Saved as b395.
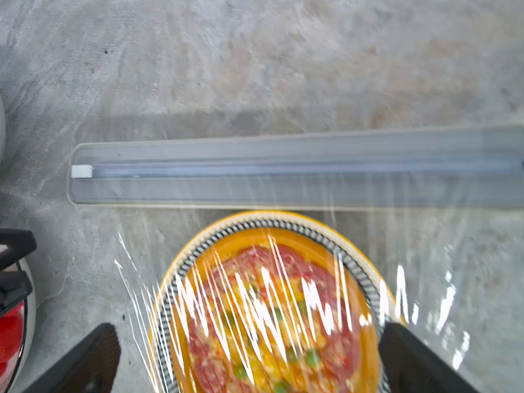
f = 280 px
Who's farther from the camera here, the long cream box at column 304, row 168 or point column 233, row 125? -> Point column 233, row 125
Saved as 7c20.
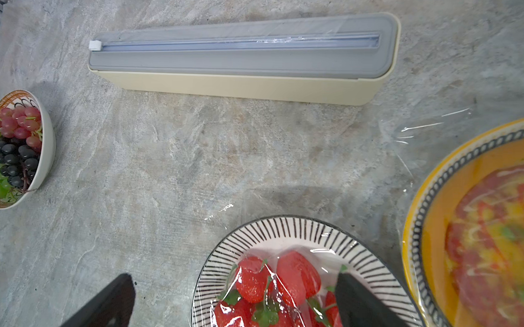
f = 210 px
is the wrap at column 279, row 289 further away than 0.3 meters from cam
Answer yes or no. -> No
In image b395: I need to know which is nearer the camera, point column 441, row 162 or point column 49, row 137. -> Point column 441, row 162
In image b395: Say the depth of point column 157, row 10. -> 0.310 meters
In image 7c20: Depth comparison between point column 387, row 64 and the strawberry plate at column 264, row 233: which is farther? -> The strawberry plate at column 264, row 233
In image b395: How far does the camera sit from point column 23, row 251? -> 0.207 meters
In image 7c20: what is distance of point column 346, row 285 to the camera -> 0.090 meters
